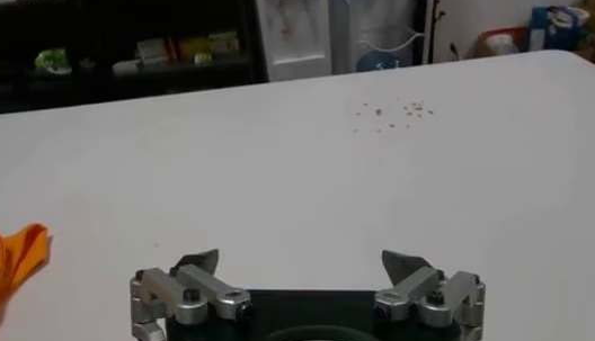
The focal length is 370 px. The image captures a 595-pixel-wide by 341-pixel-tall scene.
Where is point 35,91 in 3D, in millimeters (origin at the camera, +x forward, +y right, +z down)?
(1705, -1258, -378)

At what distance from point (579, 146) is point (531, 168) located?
7.2cm

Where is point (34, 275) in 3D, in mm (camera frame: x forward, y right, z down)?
(351, -259, 103)

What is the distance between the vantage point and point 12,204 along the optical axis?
0.451 metres

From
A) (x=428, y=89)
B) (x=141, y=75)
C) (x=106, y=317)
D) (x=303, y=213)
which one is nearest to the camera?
(x=106, y=317)

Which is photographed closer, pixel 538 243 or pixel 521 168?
pixel 538 243

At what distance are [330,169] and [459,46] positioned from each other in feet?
6.381

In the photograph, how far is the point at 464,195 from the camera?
37.7 centimetres

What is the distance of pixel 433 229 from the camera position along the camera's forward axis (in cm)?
34.6

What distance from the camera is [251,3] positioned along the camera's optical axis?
5.331 ft

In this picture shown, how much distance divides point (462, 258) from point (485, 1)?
80.26 inches

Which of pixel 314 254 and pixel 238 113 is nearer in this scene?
pixel 314 254

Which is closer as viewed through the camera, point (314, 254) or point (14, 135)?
point (314, 254)

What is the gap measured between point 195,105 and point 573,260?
53.8 centimetres

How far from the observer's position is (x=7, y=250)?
14.00 inches

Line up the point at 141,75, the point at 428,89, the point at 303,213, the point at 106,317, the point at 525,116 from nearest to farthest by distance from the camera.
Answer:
1. the point at 106,317
2. the point at 303,213
3. the point at 525,116
4. the point at 428,89
5. the point at 141,75

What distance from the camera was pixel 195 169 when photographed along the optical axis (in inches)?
18.33

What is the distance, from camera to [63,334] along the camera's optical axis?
295mm

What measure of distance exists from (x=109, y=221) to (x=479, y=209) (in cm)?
38.7

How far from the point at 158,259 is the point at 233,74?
5.941 ft

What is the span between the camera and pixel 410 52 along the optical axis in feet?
5.773

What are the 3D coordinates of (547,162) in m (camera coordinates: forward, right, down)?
(0.403, 0.267, -0.008)

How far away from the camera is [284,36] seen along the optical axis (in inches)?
64.28
